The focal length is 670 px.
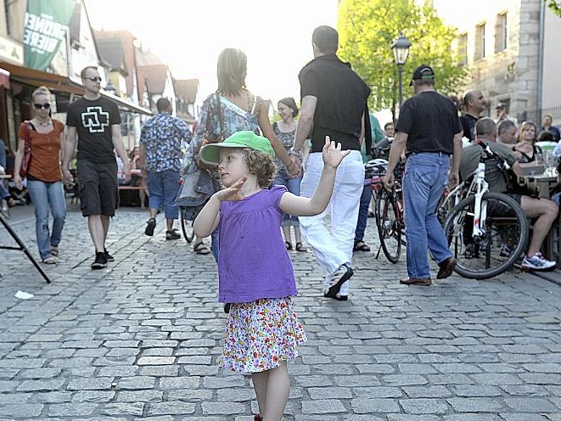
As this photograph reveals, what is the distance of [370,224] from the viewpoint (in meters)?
10.8

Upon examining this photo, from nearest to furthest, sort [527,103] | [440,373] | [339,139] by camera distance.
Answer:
[440,373], [339,139], [527,103]

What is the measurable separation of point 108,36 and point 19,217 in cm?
4357

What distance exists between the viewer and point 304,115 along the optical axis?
5263 millimetres

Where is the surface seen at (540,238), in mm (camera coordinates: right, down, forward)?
(2477, 263, 6378)

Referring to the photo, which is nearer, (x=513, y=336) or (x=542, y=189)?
(x=513, y=336)

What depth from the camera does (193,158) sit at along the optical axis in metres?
4.86

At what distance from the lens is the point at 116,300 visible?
5481 mm

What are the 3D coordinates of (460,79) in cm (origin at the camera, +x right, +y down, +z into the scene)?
(864, -629, 3208)

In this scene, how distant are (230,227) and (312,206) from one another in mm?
374

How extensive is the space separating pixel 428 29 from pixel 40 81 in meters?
19.3

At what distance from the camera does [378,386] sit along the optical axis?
3.40 metres

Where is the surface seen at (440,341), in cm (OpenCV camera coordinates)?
(100, 82, 418)

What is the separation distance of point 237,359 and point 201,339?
5.30 ft

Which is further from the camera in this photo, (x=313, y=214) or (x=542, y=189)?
(x=542, y=189)

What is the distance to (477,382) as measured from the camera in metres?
3.44

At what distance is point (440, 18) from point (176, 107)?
4440 centimetres

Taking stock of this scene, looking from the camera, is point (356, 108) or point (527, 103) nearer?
point (356, 108)

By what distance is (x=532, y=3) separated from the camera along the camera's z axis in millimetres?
25947

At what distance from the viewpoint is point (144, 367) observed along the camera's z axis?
12.3 feet

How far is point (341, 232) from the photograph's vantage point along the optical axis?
539 centimetres

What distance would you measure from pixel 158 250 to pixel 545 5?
21209 mm

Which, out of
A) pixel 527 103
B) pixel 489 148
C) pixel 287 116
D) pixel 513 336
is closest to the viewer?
pixel 513 336
